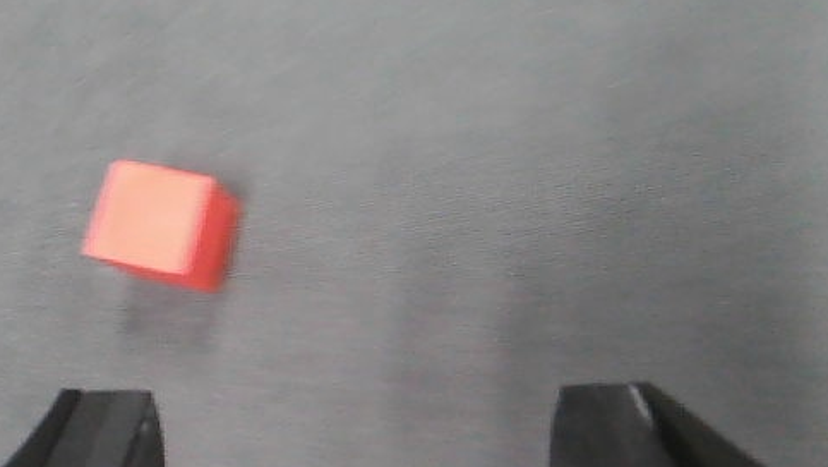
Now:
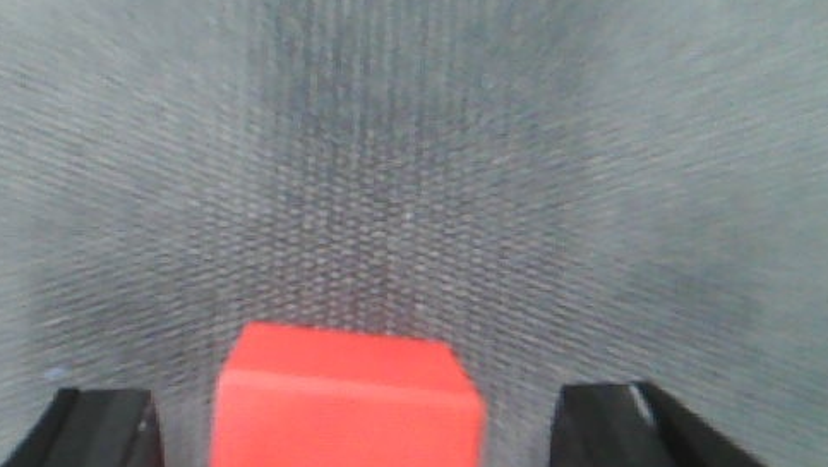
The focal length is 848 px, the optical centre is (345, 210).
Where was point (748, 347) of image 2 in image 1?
[332, 228]
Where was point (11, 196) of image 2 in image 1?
[50, 145]
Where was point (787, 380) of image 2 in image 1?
[347, 243]
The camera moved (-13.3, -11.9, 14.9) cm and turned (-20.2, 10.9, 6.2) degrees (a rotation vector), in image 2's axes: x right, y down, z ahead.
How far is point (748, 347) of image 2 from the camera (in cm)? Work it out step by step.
Match in image 1: (332, 228)
Lens distortion: small
With the camera's turn undone = (332, 228) rotated by (20.2, -10.9, -6.2) degrees = (146, -74)
Disparity in x = 146 - 748 = -602 px
Pixels from centre = 146 - 345 = -199 px
Depth = (focal length · move right - pixels from centre · move ahead) / disparity = (848 · (-13.3) - (-199) · 14.9) / (-602) = (-11278.4 - (-2965.1)) / (-602) = -8313.3 / (-602) = 13.8 cm
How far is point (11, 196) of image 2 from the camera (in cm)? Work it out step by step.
Match in image 1: (50, 145)
Lens distortion: small
With the camera's turn undone = (50, 145) rotated by (20.2, -10.9, -6.2) degrees = (-212, -151)
Disparity in y = -151 - 196 = -347 px
Pixels from centre = -151 - 210 = -361 px
Depth = (focal length · move down - pixels from centre · move ahead) / disparity = (848 · (-11.9) - (-361) · 14.9) / (-347) = (-10091.2 - (-5378.9)) / (-347) = -4712.3 / (-347) = 13.6 cm
